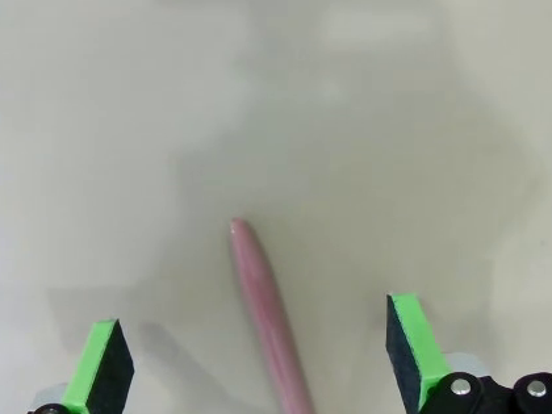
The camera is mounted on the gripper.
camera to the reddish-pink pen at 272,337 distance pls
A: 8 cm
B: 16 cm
B
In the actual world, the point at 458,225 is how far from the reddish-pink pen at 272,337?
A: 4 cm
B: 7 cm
B
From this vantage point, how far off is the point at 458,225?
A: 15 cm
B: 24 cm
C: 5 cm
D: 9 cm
A
